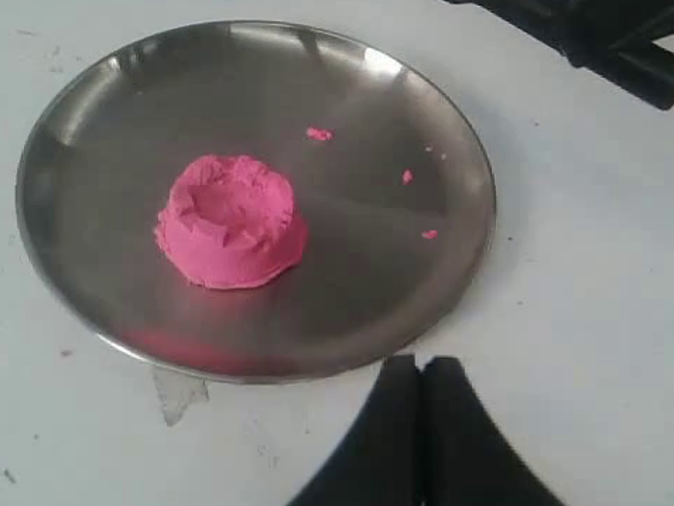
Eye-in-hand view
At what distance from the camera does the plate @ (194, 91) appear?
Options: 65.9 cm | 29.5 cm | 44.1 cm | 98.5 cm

44.1 cm

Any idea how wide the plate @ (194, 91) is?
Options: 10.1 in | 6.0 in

10.1 in

